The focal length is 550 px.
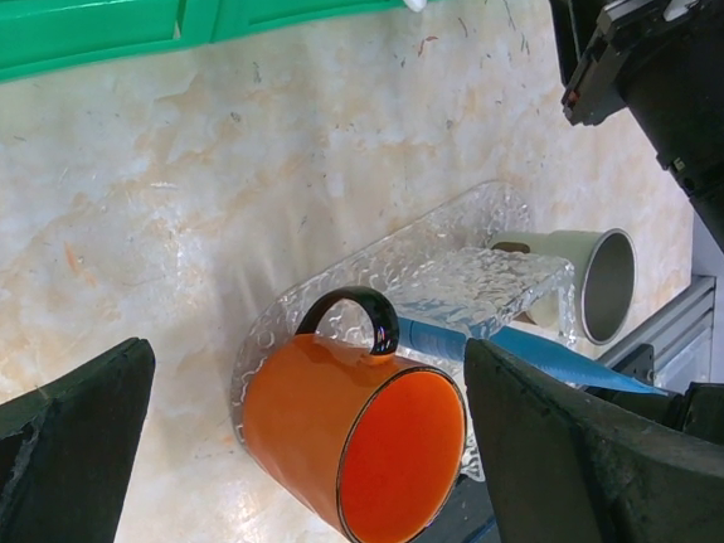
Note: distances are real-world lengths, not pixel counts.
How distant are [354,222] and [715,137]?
0.589ft

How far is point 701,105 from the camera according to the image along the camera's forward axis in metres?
0.220

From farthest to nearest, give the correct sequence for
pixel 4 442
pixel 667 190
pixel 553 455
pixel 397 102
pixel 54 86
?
pixel 667 190
pixel 397 102
pixel 54 86
pixel 553 455
pixel 4 442

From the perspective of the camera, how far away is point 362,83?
1.058 ft

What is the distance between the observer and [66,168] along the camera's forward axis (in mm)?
217

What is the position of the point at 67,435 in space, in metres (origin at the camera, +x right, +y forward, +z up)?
(-0.053, 0.091, -0.029)

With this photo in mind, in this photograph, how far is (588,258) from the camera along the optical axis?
350mm

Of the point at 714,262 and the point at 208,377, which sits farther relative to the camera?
the point at 714,262

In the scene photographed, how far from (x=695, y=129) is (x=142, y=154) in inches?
8.97

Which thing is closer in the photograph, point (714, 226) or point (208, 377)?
point (714, 226)

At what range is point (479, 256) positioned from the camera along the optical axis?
37.2 cm

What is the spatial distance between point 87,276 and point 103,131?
0.064 m

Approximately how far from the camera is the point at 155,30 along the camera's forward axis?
0.211 m

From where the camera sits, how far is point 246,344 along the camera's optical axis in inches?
11.40

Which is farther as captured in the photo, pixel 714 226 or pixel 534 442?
pixel 714 226

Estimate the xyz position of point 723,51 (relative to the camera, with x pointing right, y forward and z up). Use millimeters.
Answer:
(132, 215, 81)

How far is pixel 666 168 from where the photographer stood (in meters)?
0.241

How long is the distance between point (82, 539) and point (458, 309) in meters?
0.233

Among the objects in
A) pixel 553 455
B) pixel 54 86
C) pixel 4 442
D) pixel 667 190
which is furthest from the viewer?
pixel 667 190

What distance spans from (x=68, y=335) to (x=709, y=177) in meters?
0.271

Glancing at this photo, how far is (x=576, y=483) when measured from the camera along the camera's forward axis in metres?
0.091

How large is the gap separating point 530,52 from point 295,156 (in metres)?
0.240

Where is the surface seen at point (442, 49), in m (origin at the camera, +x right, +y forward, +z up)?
(0.052, 0.367, 0.146)
